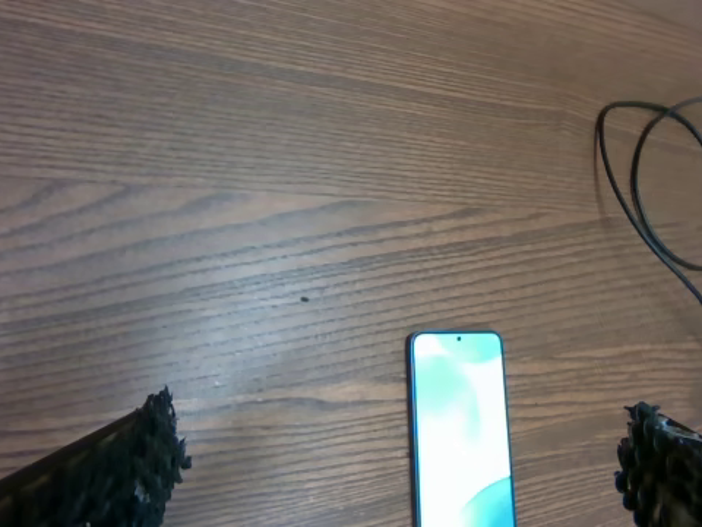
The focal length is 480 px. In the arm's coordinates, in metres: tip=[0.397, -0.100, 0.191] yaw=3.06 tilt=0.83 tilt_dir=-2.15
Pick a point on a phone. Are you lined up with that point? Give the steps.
Phone: at (458, 426)
Spot straight below the gripper: (240, 402)
Offset right in the picture: about 0.140 m
Offset up in the picture: about -0.016 m
Picture right, in the arm's axes = (cos(yaw), sin(yaw)) = (cos(3.06), sin(3.06)) = (-0.997, 0.082)
Picture up, in the arm's axes = (-sin(yaw), cos(yaw)) = (-0.082, -0.997)
Move = offset right * picture right + offset up * picture up = 0.140 * (-0.997, 0.082) + (-0.016) * (-0.082, -0.997) = (-0.138, 0.027) m
Goal = tip + move = (0.397, -0.100) + (-0.138, 0.027) = (0.259, -0.073) m
Length of the move = sqrt((-0.138)^2 + 0.027^2) = 0.141 m
Lined up (within 0.02 m)? 0.141 >= 0.02, so no
